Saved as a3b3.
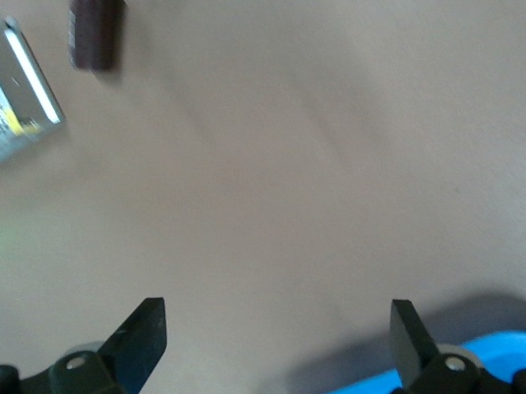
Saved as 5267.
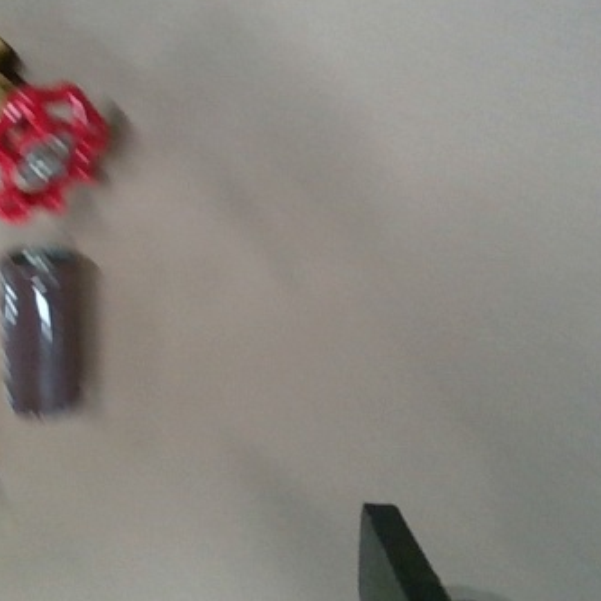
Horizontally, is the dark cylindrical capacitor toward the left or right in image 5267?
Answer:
Left.
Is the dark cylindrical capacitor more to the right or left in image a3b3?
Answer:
Left.
